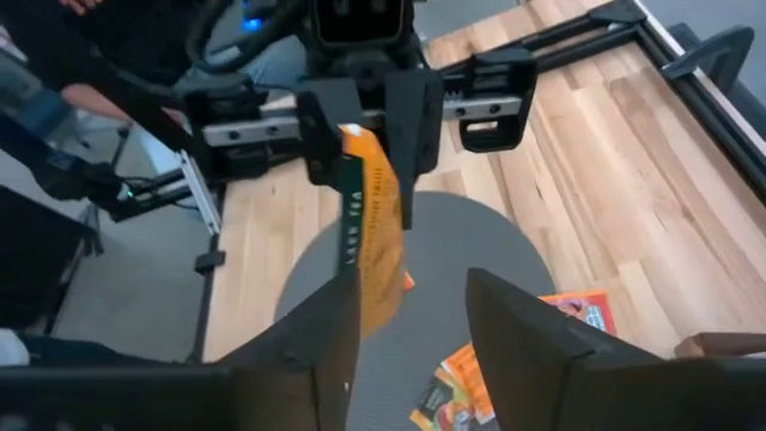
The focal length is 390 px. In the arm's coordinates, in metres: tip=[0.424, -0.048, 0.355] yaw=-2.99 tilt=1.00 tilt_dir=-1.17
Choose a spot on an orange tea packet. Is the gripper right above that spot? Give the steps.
Orange tea packet: pixel (369, 234)
Spot straight below the gripper: (519, 422)
Error right in the image ≈ -0.017 m
Error up in the image ≈ 0.022 m
Image right, in the arm's axes = (cos(yaw), sin(yaw)) = (cos(-2.99), sin(-2.99)) = (-0.989, -0.151)
Image up, in the arm's axes = (-sin(yaw), cos(yaw)) = (0.151, -0.989)
Move = error right * image right + error up * image up = -0.017 * (-0.989, -0.151) + 0.022 * (0.151, -0.989) = (0.020, -0.019) m
Goal = tip + move = (0.424, -0.048) + (0.020, -0.019) = (0.444, -0.067) m
Length of the move = sqrt(0.020^2 + (-0.019)^2) = 0.028 m
Lined up (within 0.02 m)? 0.028 >= 0.02, so no
